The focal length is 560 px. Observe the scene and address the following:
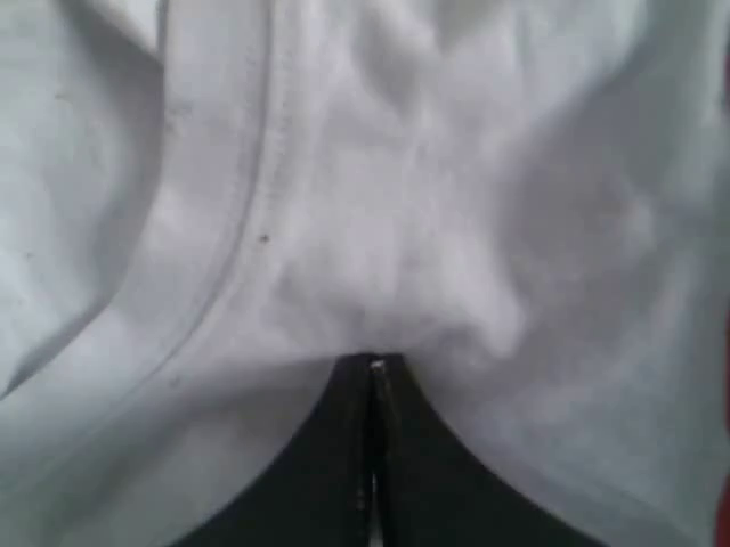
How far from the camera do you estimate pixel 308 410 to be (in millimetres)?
114

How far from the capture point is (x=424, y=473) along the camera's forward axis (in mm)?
73

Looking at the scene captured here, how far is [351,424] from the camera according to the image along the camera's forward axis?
87mm

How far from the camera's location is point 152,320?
0.353 feet

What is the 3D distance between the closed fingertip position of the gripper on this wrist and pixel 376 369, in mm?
15

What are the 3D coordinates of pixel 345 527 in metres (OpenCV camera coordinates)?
(-0.002, 0.030, 0.062)

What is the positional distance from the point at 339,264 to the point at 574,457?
6.2 cm

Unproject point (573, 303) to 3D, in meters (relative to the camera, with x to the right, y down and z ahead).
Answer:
(0.043, 0.011, 0.116)

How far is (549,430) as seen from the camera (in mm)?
115

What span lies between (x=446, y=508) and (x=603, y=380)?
0.211 feet

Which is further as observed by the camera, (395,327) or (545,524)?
(395,327)

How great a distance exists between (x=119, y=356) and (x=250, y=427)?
0.029 meters

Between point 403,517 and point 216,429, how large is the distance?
0.061m

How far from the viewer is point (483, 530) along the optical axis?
60 millimetres

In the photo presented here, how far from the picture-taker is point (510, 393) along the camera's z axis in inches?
4.54

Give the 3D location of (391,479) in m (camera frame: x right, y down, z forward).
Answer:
(0.004, 0.030, 0.074)

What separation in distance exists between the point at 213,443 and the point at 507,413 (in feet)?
0.197

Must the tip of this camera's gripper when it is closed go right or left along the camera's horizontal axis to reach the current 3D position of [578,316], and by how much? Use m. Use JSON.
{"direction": "right", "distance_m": 0.043}

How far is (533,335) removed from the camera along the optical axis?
0.377 feet

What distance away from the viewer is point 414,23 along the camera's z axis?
0.354 feet

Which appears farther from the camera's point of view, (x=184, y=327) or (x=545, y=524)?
(x=184, y=327)

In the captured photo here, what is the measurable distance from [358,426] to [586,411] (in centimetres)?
5.5

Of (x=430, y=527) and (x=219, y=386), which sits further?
(x=219, y=386)

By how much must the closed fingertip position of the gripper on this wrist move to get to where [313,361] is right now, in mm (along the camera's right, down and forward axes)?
(-12, -9, -8)
